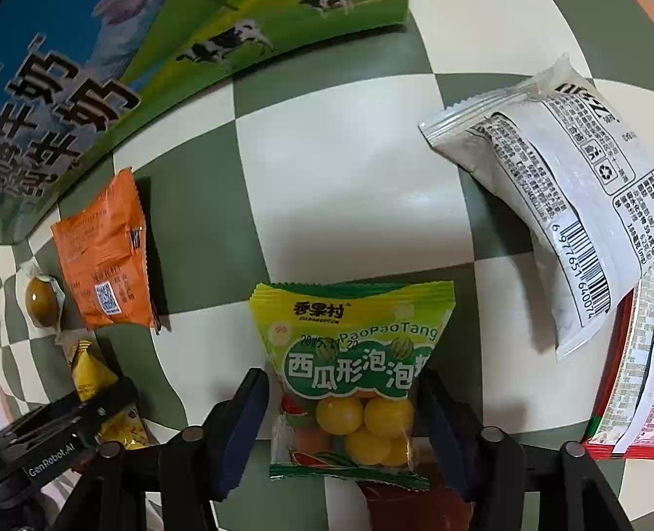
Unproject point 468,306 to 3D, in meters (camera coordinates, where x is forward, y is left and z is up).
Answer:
(0.094, -0.048, -0.013)

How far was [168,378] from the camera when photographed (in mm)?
134

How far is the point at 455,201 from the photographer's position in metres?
0.092

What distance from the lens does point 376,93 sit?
0.318 feet

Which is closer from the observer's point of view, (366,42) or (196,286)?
(366,42)

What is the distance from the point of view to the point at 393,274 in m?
0.100

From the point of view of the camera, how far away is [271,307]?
0.103 metres

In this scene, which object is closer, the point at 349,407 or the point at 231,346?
the point at 349,407

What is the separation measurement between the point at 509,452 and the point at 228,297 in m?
0.112

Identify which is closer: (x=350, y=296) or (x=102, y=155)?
(x=350, y=296)

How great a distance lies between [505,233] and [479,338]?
38mm

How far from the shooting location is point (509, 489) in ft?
0.138

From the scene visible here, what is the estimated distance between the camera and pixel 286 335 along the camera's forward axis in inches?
3.98

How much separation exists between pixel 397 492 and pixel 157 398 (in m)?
0.135

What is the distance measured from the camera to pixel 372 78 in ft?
0.318

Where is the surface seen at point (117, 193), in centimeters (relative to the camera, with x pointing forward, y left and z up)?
(11.5, 9.9, 3.7)

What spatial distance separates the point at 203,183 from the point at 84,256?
0.280 ft

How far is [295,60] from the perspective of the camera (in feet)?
0.341

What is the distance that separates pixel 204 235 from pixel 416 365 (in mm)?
96

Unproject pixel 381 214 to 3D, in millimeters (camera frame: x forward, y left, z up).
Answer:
(99, -18, 17)

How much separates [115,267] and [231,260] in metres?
0.066
